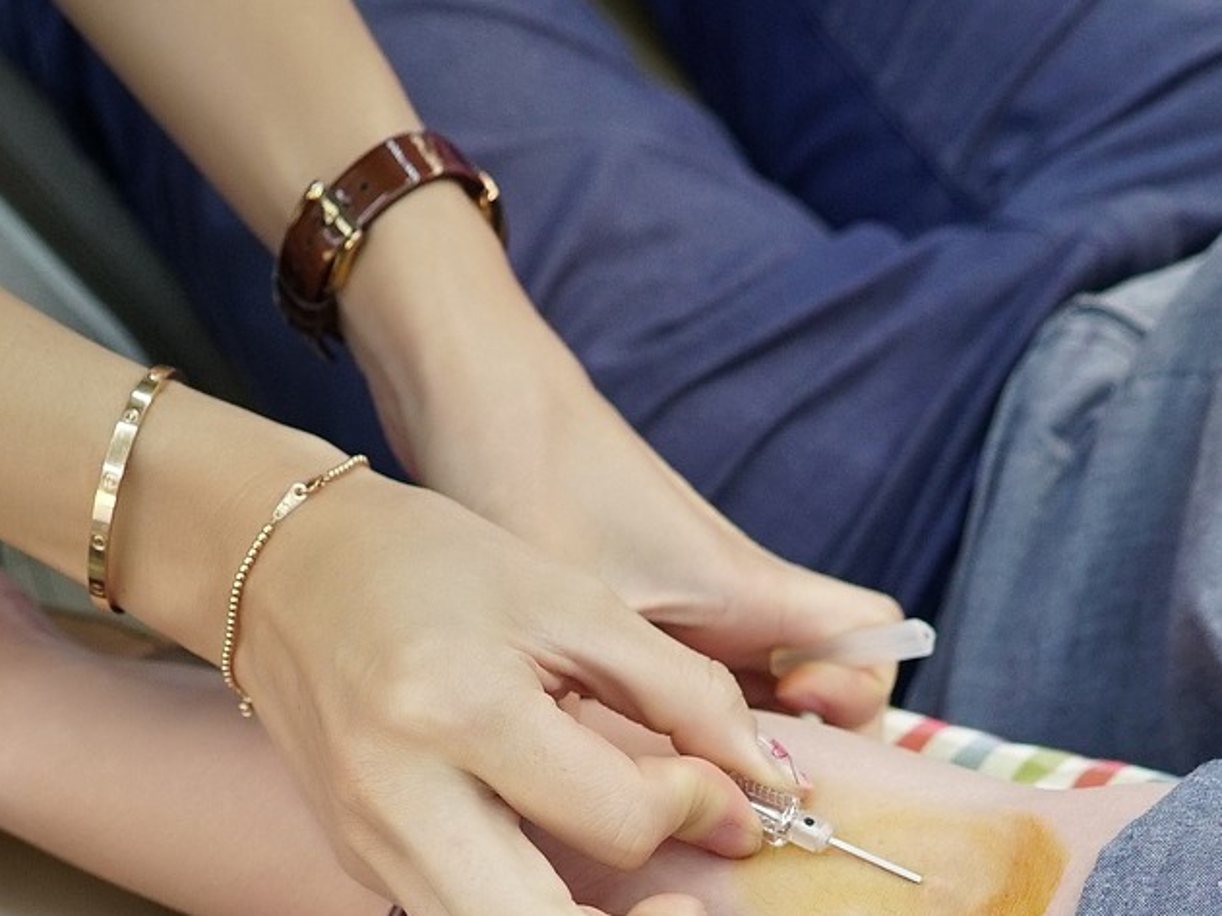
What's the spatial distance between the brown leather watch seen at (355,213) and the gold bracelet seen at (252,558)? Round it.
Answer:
Approximately 6 in.
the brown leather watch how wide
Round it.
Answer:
roughly 2 in
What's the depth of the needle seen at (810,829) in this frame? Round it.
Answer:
22 in or so.
